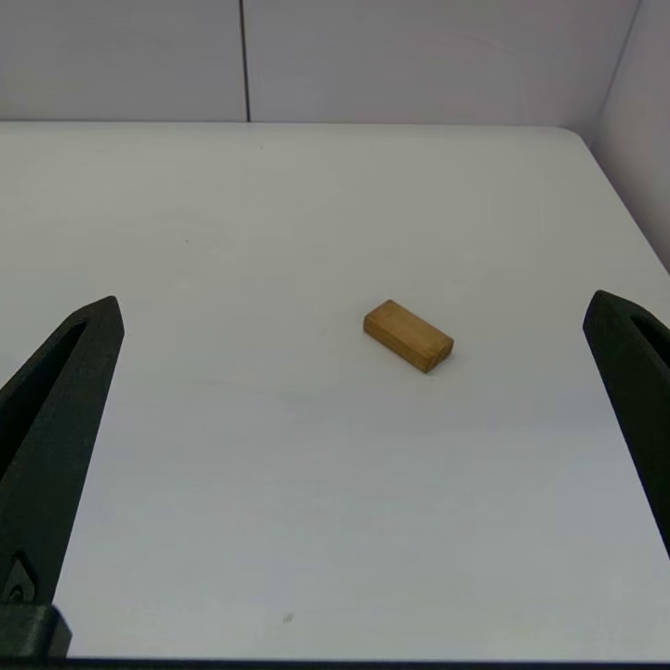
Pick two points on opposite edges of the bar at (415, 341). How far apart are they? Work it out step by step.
True size ≈ 6.1 cm
Edges: (370, 311), (444, 360)
Apparent size = √((444 - 370)² + (360 - 311)²) = 89 px
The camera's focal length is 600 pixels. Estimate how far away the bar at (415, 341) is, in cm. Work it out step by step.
Distance = focal length · true size / apparent size = 600 · 6.1 / 89 = 41.1 cm
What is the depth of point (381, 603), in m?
0.277
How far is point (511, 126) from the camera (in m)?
0.674
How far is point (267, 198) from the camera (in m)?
0.557
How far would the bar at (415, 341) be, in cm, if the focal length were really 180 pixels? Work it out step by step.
Distance = focal length · true size / apparent size = 180 · 6.1 / 89 = 12.3 cm
